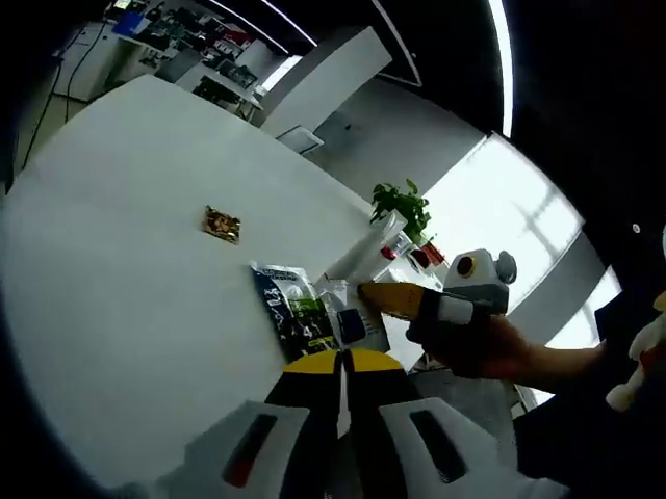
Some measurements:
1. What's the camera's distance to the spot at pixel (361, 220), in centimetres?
I'd estimate 108.6 cm.
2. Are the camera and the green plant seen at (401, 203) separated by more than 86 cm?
yes
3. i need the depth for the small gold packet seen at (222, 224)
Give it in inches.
It's about 12.0 in away.
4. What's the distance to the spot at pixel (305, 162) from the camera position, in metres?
Roughly 1.160 m.
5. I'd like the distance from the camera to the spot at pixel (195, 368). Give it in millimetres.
The camera is 141 mm from the spot at pixel (195, 368).
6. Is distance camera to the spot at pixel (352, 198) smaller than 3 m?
yes
